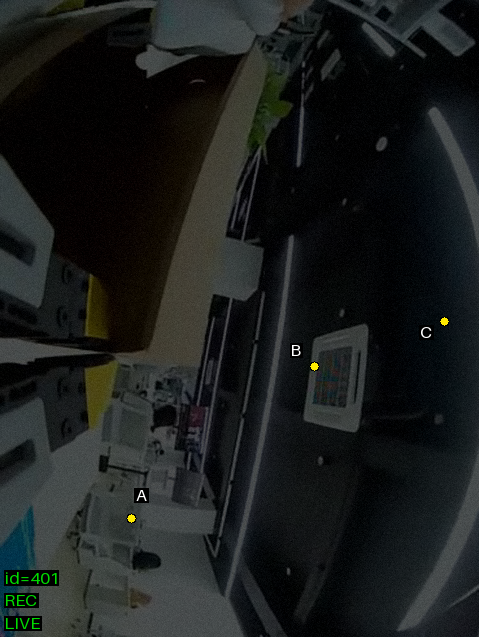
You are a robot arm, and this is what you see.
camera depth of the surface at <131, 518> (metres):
2.00
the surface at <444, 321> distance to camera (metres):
1.70
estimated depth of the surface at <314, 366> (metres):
2.97
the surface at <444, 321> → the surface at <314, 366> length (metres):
1.58
